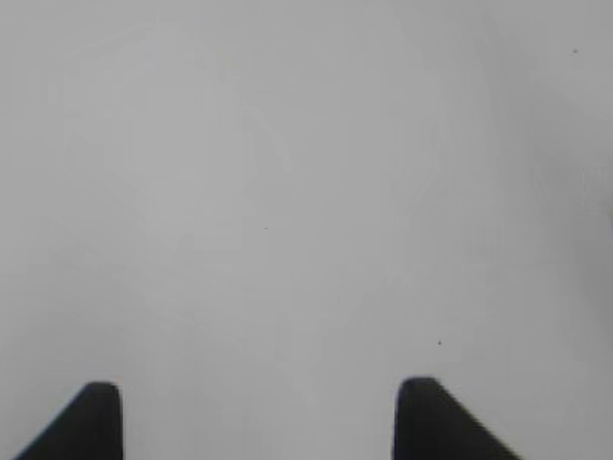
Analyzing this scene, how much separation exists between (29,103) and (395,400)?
1.079ft

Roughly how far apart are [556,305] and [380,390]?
4.71 inches

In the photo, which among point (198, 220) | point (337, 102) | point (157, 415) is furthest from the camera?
point (337, 102)

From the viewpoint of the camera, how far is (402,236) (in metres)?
0.466

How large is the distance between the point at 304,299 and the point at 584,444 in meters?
0.158

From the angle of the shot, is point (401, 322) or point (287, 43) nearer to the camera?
point (401, 322)

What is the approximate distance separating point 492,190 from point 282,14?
0.237 meters

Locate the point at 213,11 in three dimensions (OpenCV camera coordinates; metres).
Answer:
(-0.077, -0.181, 0.612)

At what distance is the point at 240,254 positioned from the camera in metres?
0.447

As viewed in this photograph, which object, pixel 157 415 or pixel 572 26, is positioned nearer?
pixel 157 415

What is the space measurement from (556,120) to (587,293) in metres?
0.151

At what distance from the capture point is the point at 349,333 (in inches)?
16.42

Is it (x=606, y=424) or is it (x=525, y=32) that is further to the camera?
(x=525, y=32)

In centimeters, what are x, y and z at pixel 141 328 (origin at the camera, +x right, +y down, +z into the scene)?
(-9.1, 5.5, 40.8)

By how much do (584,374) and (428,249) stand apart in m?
0.108

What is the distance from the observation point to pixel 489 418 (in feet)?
1.283

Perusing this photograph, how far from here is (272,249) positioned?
45.1cm

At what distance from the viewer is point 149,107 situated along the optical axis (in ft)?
1.737

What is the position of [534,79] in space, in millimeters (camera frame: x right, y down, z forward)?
(170, -113, 576)

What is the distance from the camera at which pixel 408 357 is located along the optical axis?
410 mm

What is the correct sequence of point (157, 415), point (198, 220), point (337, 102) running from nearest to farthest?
1. point (157, 415)
2. point (198, 220)
3. point (337, 102)

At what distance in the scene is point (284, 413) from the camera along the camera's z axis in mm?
382

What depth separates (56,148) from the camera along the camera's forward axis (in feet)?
1.627
